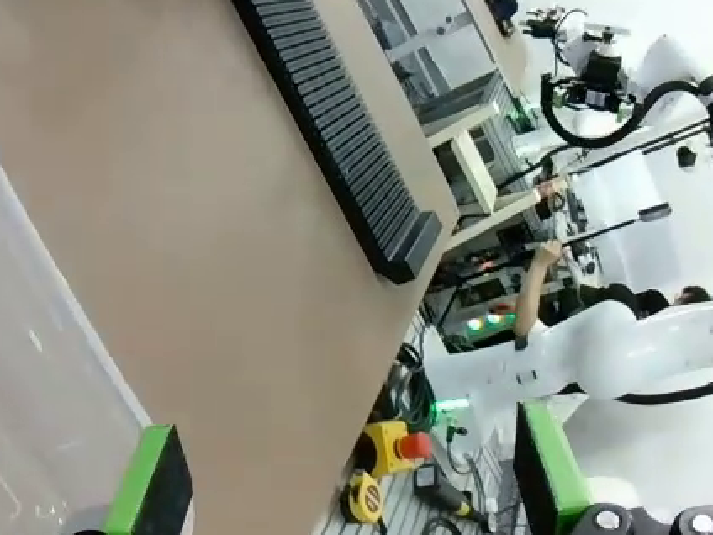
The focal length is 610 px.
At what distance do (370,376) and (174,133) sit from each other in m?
0.35

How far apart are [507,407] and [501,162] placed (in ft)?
5.57

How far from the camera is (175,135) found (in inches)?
21.12

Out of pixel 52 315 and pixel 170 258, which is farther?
pixel 170 258

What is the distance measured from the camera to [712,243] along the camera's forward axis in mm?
4096

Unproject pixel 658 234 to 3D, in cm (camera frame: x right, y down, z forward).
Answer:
(127.1, -13.3, 235.1)

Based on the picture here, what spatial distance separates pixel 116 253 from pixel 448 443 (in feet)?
2.56

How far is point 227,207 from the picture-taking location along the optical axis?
574 mm

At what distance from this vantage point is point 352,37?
980 millimetres

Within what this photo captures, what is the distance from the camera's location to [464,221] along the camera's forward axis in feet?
7.89

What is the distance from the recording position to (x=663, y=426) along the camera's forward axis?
11.070ft

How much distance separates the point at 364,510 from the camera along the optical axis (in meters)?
0.79

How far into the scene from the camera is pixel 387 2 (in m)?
3.87

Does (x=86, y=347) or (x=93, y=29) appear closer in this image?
(x=86, y=347)

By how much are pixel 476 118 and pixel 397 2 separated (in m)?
2.03

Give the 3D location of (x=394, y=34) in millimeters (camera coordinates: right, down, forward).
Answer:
(271, -1592, 3968)

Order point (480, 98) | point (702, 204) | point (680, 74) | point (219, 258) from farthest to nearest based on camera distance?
point (702, 204) → point (480, 98) → point (680, 74) → point (219, 258)
